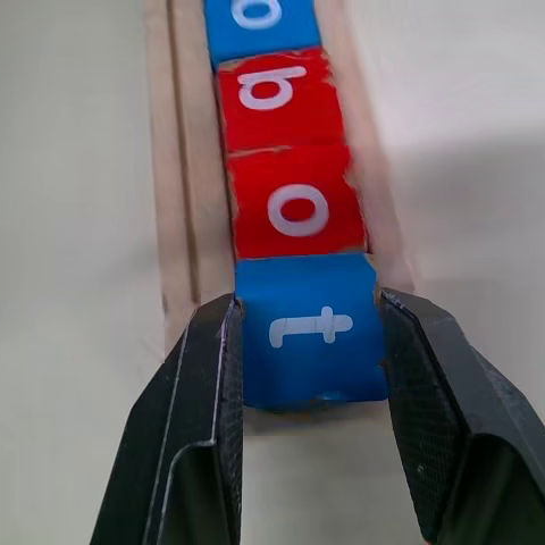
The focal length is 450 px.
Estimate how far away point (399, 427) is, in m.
0.086
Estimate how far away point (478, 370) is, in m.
0.066
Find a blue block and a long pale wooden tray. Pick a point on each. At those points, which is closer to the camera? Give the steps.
Blue block: pixel (323, 354), depth ≈ 9.1 cm
Long pale wooden tray: pixel (191, 201), depth ≈ 12.0 cm
Comparison: 9.1 < 12.0
Closer: blue block
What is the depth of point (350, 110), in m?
0.134
